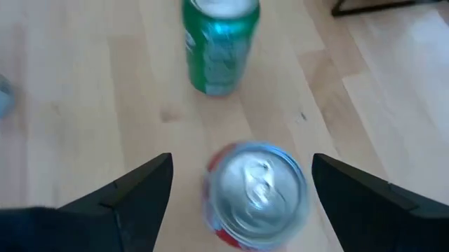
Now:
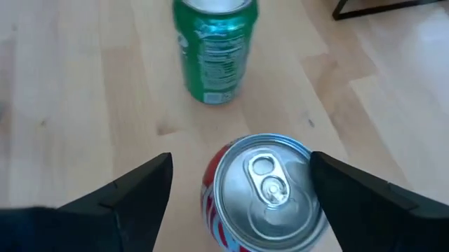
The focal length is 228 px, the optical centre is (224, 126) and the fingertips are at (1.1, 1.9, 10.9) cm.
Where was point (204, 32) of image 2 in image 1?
[210, 34]
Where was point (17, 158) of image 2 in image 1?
[32, 141]
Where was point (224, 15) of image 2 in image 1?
[229, 19]
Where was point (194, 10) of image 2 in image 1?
[202, 14]
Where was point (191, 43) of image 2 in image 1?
[197, 42]
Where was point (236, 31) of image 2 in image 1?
[239, 35]
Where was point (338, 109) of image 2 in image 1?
[329, 104]
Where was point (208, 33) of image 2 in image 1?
[213, 34]
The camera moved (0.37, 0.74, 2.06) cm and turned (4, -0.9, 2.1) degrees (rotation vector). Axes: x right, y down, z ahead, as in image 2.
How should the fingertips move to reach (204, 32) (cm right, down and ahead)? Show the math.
In image 1: (210, 34)
Lens distortion: small
Without the rotation = (210, 34) rotated by (-4, 0.9, -2.1) degrees = (211, 53)
Shift in y = 53 − 32 = 21 px
Pixels from centre = 53 − 126 = -73 px
Depth = (focal length × move down − pixels from centre × move ahead) / shift = (228 × 0.74 − (-73) × 2.06) / 21 = (168.72 − (-150.38)) / 21 = 319.1 / 21 = 15.2 cm
Right of the camera = (x − centre x) × depth / focal length = (204 − 224) × 15.2 / 228 = -1.3 cm
Down from the camera = (y − centre y) × depth / focal length = (32 − 126) × 15.2 / 228 = -6.3 cm
Offset = (right, down, depth) − fingertips = (-1.3, -6.3, 15.2) − (1.1, 1.9, 10.9) = (-2.4, -8.2, 4.3) cm
Between the fingers? no
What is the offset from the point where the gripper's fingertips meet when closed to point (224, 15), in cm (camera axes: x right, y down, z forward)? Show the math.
In image 1: (229, 19)
Lens distortion: small
Without the rotation = (229, 19) rotated by (-4, 0.9, -2.1) degrees = (229, 38)
Shift in y = 38 − 15 = 23 px
Pixels from centre = 38 − 126 = -88 px
Depth = (focal length × move down − pixels from centre × move ahead) / shift = (228 × 0.74 − (-88) × 2.06) / 23 = (168.72 − (-181.28)) / 23 = 350 / 23 = 15.2 cm
Right of the camera = (x − centre x) × depth / focal length = (224 − 224) × 15.2 / 228 = 0.0 cm
Down from the camera = (y − centre y) × depth / focal length = (15 − 126) × 15.2 / 228 = -7.4 cm
Offset = (right, down, depth) − fingertips = (0.0, -7.4, 15.2) − (1.1, 1.9, 10.9) = (-1.1, -9.3, 4.3) cm
Between the fingers? no
